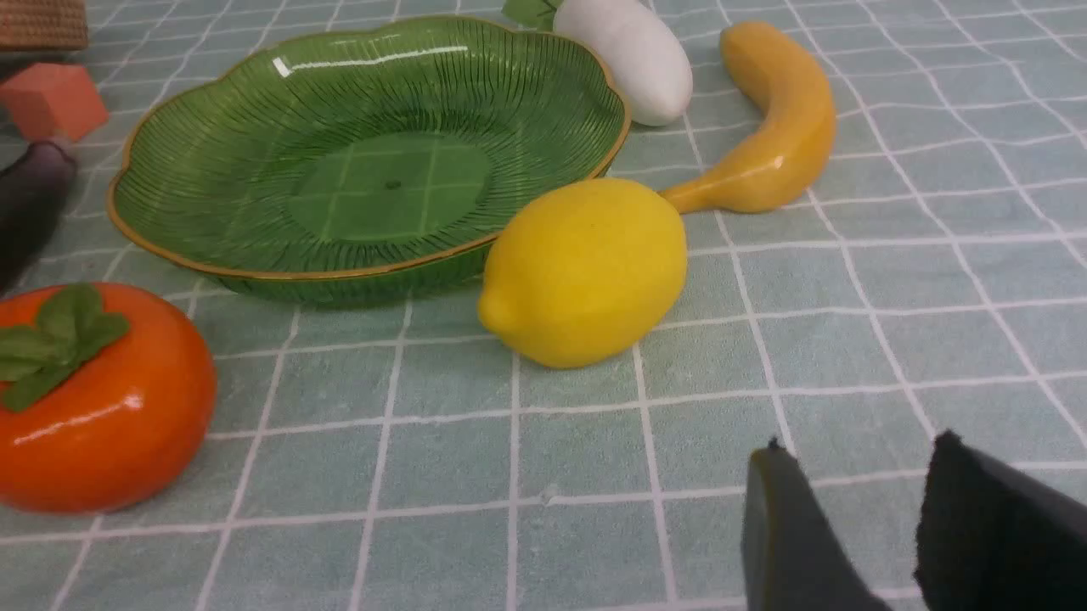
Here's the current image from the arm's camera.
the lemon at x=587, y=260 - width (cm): 6.4
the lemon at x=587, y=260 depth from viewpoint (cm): 25.9
